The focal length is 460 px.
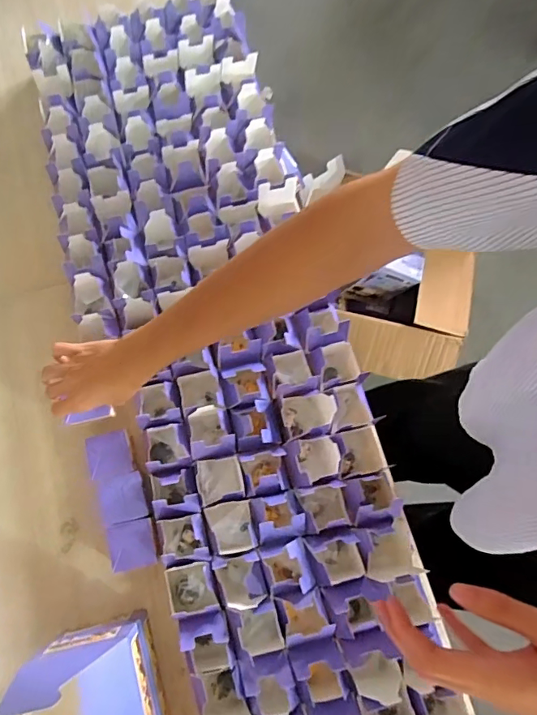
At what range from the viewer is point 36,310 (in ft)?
2.24

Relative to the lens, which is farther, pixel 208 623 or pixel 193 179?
pixel 193 179

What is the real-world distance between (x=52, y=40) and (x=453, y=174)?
80.5 centimetres

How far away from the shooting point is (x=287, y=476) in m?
0.60

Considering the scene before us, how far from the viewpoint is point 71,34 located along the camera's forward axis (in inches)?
30.68

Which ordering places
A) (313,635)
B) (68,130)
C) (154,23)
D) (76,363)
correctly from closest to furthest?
(76,363)
(313,635)
(68,130)
(154,23)

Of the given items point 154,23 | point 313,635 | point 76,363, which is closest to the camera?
point 76,363

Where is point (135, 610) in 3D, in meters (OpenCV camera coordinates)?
(-0.188, 0.348, 0.580)

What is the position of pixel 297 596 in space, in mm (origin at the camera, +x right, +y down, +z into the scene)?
(25, 292, 555)

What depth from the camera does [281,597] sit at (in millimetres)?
560

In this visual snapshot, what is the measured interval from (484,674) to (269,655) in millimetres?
314

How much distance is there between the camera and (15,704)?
0.36m

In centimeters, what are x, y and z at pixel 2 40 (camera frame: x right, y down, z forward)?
(-53.2, -62.1, 84.1)

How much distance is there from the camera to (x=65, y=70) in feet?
2.35

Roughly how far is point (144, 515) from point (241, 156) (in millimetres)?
539

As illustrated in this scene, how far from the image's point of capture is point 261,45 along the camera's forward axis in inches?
79.11

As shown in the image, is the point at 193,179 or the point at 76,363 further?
the point at 193,179

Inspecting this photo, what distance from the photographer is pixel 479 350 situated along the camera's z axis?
4.147 ft

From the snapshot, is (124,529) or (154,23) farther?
(154,23)

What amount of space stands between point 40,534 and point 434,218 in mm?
603

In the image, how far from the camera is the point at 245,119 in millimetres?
743

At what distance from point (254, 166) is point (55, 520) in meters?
0.62

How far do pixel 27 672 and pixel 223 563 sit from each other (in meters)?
0.24
